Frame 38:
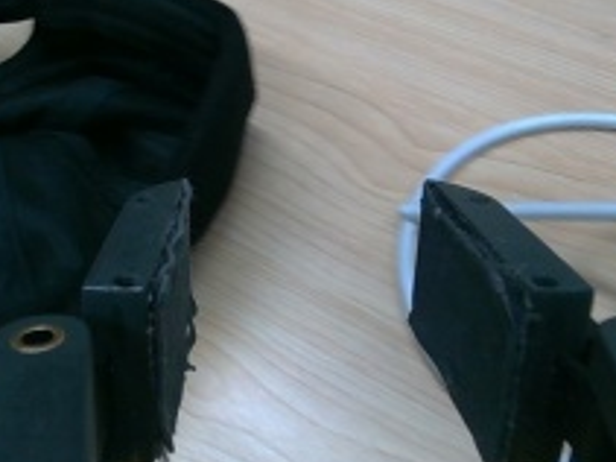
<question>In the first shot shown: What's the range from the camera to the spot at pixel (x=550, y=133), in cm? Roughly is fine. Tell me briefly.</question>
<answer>About 24 cm from the camera.</answer>
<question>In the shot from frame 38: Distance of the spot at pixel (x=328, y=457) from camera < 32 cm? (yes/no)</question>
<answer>Yes</answer>
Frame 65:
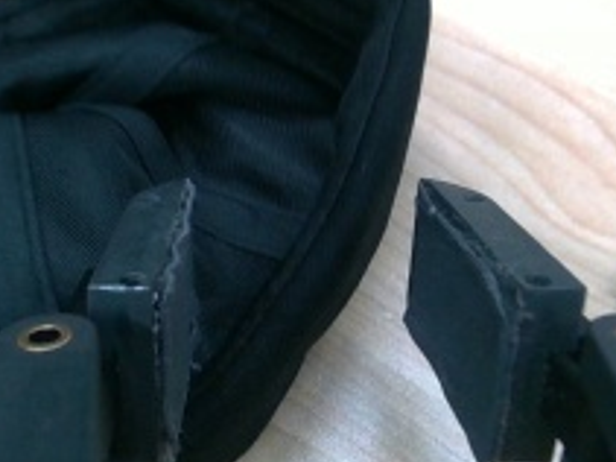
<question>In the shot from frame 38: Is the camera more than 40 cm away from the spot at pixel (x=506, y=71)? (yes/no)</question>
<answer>No</answer>
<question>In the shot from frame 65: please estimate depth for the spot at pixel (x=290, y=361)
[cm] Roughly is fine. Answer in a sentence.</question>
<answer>I'd say 11 cm.</answer>
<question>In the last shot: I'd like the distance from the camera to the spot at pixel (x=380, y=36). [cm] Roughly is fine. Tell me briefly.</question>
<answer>Depth: 12 cm.</answer>
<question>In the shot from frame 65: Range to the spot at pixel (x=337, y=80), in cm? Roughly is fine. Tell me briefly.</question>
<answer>Approximately 16 cm.</answer>
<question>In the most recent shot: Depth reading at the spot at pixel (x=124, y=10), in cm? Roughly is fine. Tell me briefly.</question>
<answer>About 18 cm.</answer>
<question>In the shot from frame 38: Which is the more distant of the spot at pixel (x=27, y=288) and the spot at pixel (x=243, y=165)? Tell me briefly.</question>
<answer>Looks like the spot at pixel (x=243, y=165).</answer>
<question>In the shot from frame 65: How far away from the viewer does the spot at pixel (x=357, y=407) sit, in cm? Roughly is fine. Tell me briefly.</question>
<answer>14 cm or so.</answer>
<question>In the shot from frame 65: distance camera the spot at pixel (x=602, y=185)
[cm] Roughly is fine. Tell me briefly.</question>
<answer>Close to 17 cm.</answer>
